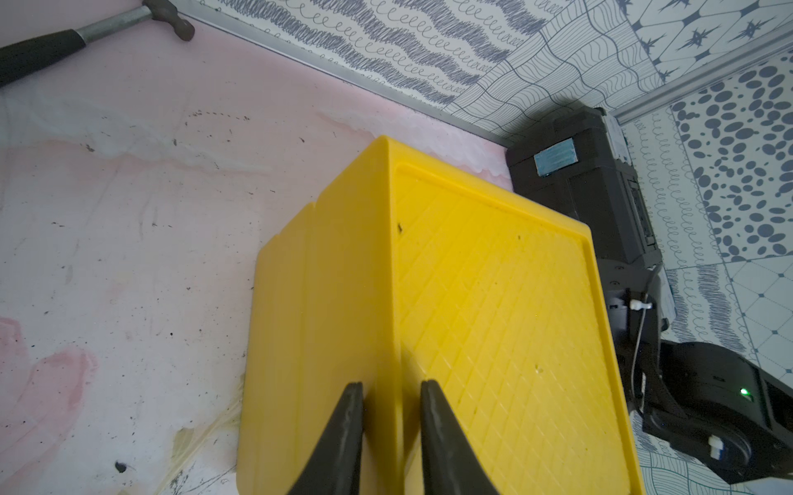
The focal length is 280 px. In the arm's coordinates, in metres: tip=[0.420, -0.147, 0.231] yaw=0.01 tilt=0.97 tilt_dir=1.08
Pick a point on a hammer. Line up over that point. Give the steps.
Hammer: pixel (85, 34)
Where the gripper would land: (392, 400)
Gap right in the image ≈ -0.180 m
Gap up in the image ≈ 0.248 m
Image right, in the arm's axes = (cos(yaw), sin(yaw)) = (cos(0.01), sin(0.01)) = (1.000, 0.010)
Image up, in the arm's axes = (-sin(yaw), cos(yaw)) = (-0.010, 1.000)
Move = gap right * image right + gap up * image up = -0.180 * (1.000, 0.010) + 0.248 * (-0.010, 1.000) = (-0.182, 0.246) m
Target = tip + move = (0.420, -0.147) + (-0.182, 0.246) = (0.238, 0.099) m
Distance to move = sqrt((-0.182)^2 + 0.246^2) = 0.306 m
Lined up before the move (within 0.02 m)? 0.306 >= 0.02, so no
